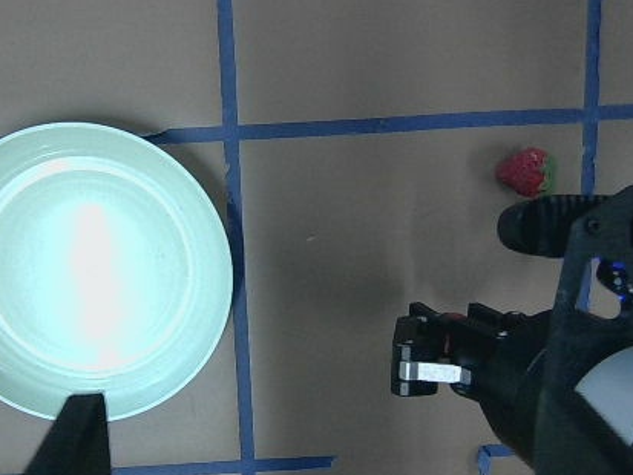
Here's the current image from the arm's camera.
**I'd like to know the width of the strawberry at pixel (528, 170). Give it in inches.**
1.2in or so.

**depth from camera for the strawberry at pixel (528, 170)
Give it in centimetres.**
45.2cm.

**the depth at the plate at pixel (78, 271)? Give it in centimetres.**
The depth is 47.8cm.

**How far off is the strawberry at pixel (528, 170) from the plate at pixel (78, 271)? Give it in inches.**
The distance is about 11.7in.

